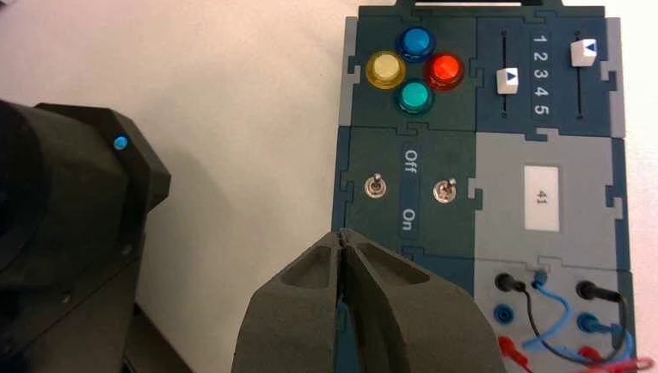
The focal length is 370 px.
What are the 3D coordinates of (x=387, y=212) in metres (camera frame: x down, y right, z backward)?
(0.020, 0.046, -0.290)

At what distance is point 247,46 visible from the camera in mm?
416

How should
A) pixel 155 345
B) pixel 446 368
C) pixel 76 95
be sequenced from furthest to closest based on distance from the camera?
1. pixel 76 95
2. pixel 155 345
3. pixel 446 368

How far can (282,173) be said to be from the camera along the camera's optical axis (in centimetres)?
39.0

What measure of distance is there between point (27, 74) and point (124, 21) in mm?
140

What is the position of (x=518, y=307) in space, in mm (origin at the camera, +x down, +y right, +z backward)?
(88, 138, -271)

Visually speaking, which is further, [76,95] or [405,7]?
[76,95]

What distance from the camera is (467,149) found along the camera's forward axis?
0.960ft

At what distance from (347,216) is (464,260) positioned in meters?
0.093

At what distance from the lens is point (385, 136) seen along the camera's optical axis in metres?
0.299

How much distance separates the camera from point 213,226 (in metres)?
0.388

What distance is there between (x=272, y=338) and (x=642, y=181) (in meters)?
0.425

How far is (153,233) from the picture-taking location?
39.3 centimetres

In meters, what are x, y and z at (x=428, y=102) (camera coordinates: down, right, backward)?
(-0.068, 0.080, -0.294)

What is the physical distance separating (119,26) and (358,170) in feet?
1.199

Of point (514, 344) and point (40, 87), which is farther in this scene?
point (40, 87)

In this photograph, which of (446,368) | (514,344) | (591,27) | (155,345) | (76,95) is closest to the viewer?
(446,368)

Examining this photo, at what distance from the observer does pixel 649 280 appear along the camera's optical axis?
0.345m

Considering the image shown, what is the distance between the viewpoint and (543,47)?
11.69 inches

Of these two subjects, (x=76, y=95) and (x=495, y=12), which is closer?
(x=495, y=12)

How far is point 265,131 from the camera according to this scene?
0.399m

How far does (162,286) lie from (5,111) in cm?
23.7
